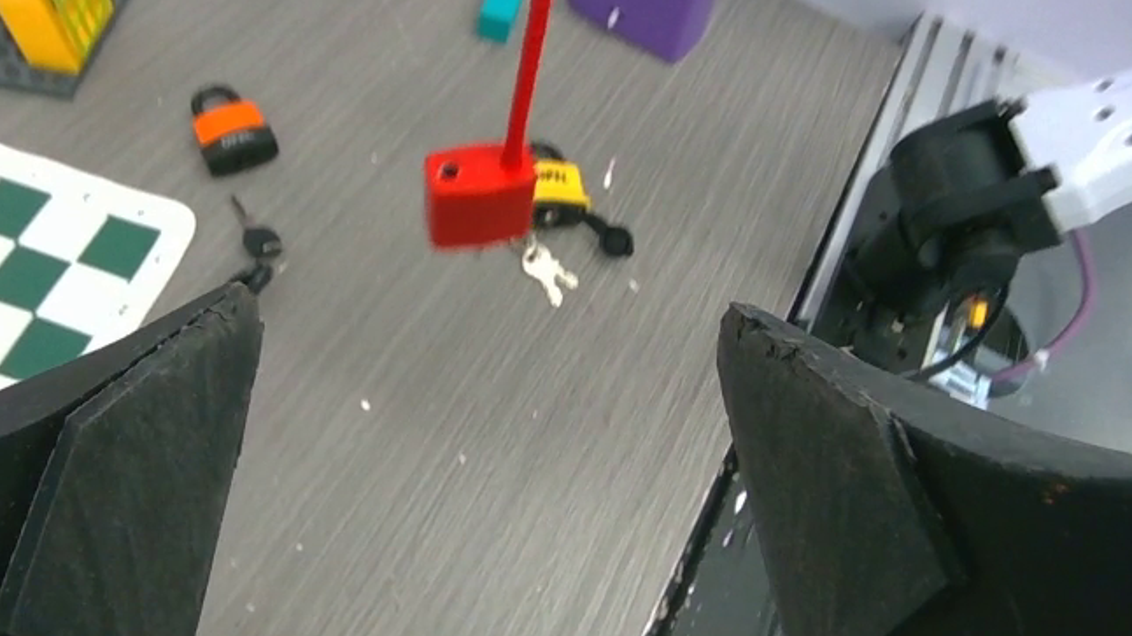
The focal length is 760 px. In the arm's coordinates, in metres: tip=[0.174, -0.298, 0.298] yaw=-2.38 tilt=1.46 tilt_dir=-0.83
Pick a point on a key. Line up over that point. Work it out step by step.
Key: pixel (542, 267)
Where the gripper would land: (427, 574)
Gap right in the picture: about 0.065 m
Gap up in the picture: about 0.184 m
Picture right, in the arm's axes = (cos(yaw), sin(yaw)) = (cos(-2.38), sin(-2.38)) = (-0.724, -0.690)
Picture up, in the arm's axes = (-sin(yaw), cos(yaw)) = (0.690, -0.724)
Move = gap right * picture right + gap up * picture up = 0.065 * (-0.724, -0.690) + 0.184 * (0.690, -0.724) = (0.080, -0.178) m
Target = tip + move = (0.174, -0.298) + (0.080, -0.178) = (0.254, -0.476) m
Distance to move = sqrt(0.080^2 + (-0.178)^2) = 0.195 m
Lined up before the move (within 0.02 m)? 0.195 >= 0.02, so no
